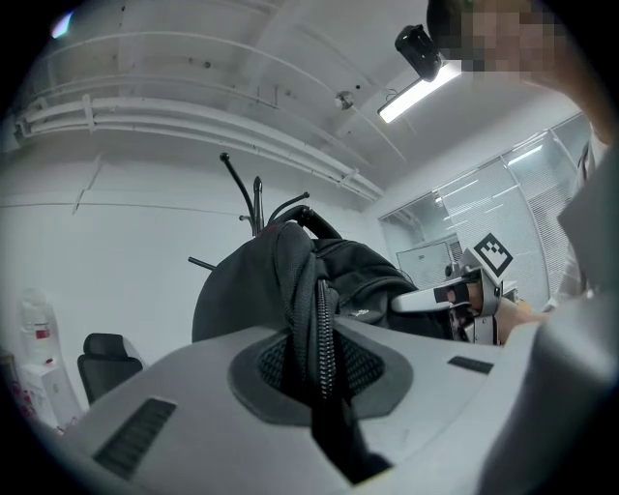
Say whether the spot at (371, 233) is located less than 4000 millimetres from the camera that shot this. Yes.
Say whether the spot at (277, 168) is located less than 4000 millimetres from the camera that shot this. Yes.
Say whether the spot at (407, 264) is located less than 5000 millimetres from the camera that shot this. Yes.
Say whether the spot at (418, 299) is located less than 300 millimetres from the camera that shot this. Yes.
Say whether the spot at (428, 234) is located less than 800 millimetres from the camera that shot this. No.
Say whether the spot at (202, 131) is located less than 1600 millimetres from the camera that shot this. Yes.
